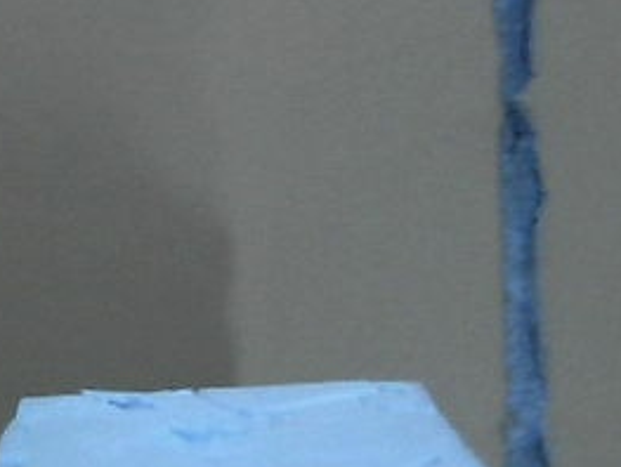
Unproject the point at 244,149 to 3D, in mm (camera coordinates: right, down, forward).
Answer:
(-13, -17, 217)

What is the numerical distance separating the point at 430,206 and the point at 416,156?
0.034 ft

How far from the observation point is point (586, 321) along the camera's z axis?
0.233m

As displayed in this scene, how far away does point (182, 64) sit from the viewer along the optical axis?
213 millimetres

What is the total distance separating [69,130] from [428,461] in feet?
0.328

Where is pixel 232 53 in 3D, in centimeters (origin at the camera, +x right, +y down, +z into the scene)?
(-1.5, -3.5, 21.4)

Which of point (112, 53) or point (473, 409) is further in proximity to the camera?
point (473, 409)

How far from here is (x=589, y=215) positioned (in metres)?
0.231

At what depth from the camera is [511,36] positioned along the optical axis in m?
0.225

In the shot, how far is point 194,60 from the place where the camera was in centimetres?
21.3

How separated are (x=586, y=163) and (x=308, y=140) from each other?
0.057 metres

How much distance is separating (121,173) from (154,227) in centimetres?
1.3

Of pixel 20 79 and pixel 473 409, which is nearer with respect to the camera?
pixel 20 79

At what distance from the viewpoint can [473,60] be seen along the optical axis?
22.4 cm

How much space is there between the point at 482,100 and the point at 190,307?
0.072 m

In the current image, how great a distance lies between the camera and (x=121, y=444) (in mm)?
150

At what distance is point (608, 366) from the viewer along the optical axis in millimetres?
235

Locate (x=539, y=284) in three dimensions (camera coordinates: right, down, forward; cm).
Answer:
(4.5, 1.0, 23.1)

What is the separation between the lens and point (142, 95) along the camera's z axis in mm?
212

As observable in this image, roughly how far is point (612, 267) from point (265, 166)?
73 mm
